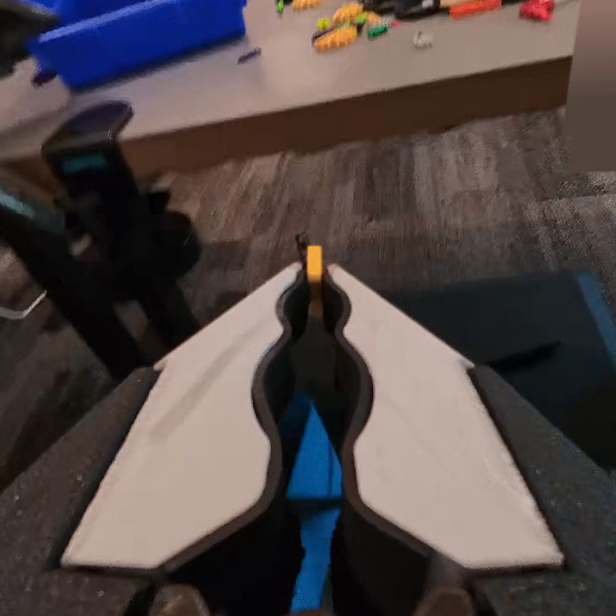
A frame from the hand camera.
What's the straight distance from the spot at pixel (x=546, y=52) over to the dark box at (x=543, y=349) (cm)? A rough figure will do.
81
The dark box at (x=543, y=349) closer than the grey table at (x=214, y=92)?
No
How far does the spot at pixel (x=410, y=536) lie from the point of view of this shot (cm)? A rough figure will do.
6
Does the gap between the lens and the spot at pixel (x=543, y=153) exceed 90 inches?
No
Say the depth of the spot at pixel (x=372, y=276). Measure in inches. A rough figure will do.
53
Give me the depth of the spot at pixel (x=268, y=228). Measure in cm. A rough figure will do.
164
